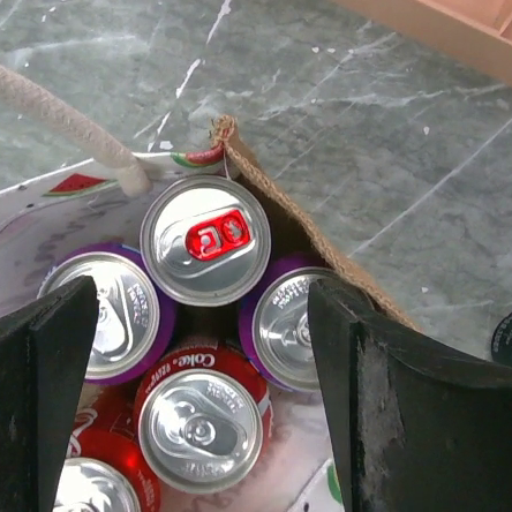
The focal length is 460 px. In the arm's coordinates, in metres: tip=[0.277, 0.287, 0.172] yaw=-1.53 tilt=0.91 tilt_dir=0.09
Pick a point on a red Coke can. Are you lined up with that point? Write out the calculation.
Red Coke can: pixel (201, 421)
Going straight down, the gripper lands at: (215, 277)
Gap right in the image ≈ -0.007 m
Gap up in the image ≈ -0.063 m
Image right, in the arm's axes = (cos(yaw), sin(yaw)) = (cos(-1.53), sin(-1.53)) = (0.041, -0.999)
Image up, in the arm's axes = (-sin(yaw), cos(yaw)) = (0.999, 0.041)
Move = gap right · image right + gap up · image up = -0.007 · (0.041, -0.999) + (-0.063) · (0.999, 0.041) = (-0.063, 0.004) m
Goal = tip + move = (0.277, 0.287) + (-0.063, 0.004) = (0.214, 0.291) m
Distance to move = √((-0.063)² + 0.004²) = 0.063 m
Lined up (within 0.02 m)? 0.063 ≥ 0.02, so no
